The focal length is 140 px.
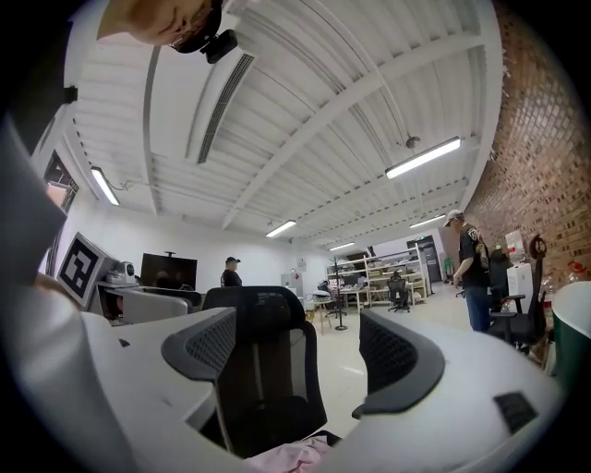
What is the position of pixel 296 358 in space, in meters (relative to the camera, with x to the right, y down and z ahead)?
(-0.006, 0.442, 0.415)

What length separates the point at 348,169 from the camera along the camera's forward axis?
218.6 centimetres

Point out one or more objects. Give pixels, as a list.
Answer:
- garment (291,457)

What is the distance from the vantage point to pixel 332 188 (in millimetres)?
2699

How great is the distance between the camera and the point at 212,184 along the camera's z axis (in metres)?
2.258

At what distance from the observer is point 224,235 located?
381.1cm

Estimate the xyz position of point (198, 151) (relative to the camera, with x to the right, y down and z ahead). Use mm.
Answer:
(-1159, -1012, 1236)

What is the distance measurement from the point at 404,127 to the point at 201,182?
335.9 cm

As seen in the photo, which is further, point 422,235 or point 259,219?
point 422,235

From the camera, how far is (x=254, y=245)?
441.6cm

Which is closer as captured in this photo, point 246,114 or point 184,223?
point 246,114

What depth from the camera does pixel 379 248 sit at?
534.3 centimetres

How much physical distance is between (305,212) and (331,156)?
5.961 ft

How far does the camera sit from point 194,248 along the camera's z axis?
314.1 centimetres

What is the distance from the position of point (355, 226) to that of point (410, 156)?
2.804 m

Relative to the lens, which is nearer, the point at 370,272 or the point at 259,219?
the point at 259,219

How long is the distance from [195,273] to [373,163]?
423.4cm

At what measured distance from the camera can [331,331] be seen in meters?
2.868
